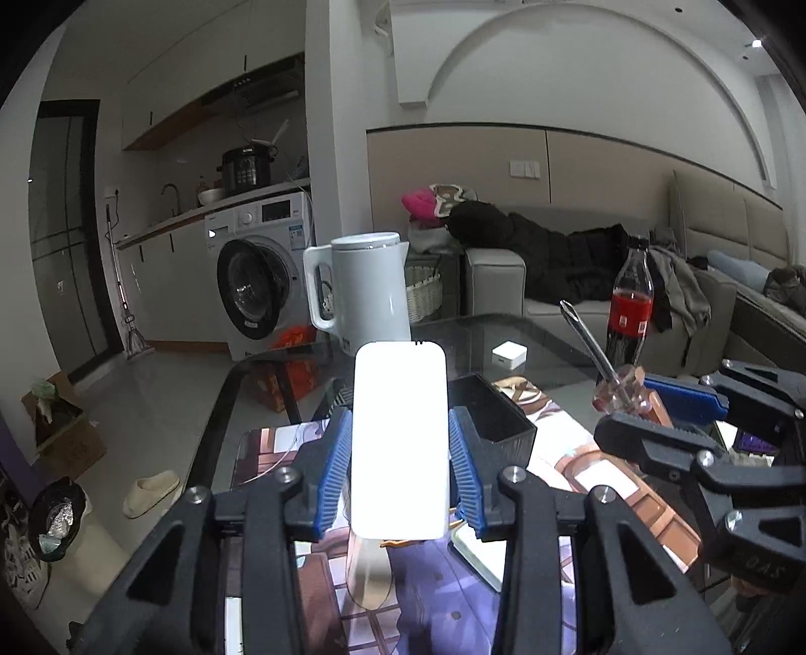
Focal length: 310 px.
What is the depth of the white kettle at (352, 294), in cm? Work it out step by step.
Physical size ≈ 18.8 cm
Endpoints: (308, 299), (405, 289)
Size in pixels = √((405 − 308)² + (299 − 289)²) = 98 px
Distance from the camera = focal length × physical size ÷ size in pixels = 310 × 18.8 ÷ 98 = 59.5 cm
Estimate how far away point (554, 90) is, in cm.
123.7
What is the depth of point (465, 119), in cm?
142.8
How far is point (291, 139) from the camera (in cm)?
156.9
